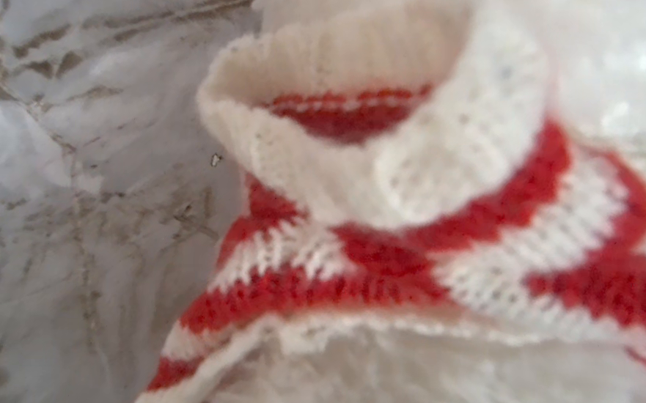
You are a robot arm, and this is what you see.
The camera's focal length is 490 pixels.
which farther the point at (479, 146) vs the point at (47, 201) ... the point at (47, 201)
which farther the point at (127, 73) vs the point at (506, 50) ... the point at (127, 73)
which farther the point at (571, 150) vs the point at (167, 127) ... the point at (167, 127)
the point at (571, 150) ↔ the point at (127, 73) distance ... 12 cm
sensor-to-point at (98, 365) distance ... 13 cm
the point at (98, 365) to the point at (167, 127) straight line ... 7 cm
